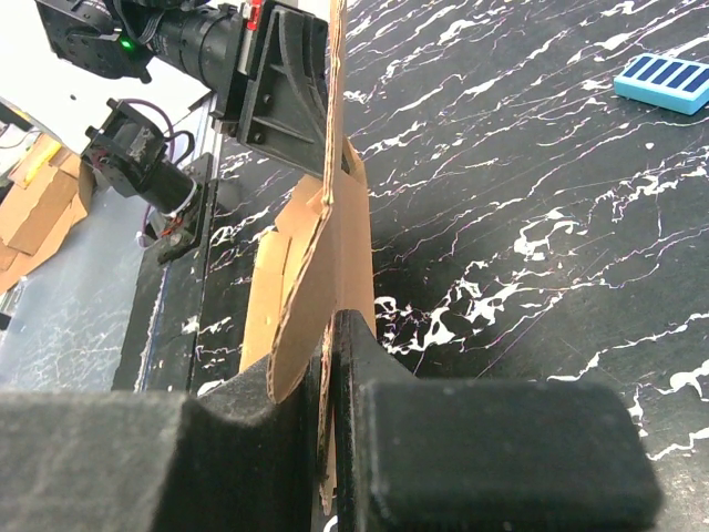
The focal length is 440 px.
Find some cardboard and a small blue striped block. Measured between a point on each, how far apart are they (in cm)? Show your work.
Cardboard: pixel (78, 210), depth ≈ 86.2 cm
Small blue striped block: pixel (666, 82), depth ≈ 28.6 cm
Gap in the image plane ≈ 76.0 cm
Depth gap = 86.2 - 28.6 = 57.6 cm
Straight-line distance = sqrt(gap in the image plane^2 + depth gap^2) = sqrt(76.0^2 + 57.6^2) = 95.4 cm
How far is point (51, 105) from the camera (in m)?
0.470
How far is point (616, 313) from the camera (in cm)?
24.1
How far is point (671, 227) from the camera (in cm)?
24.9
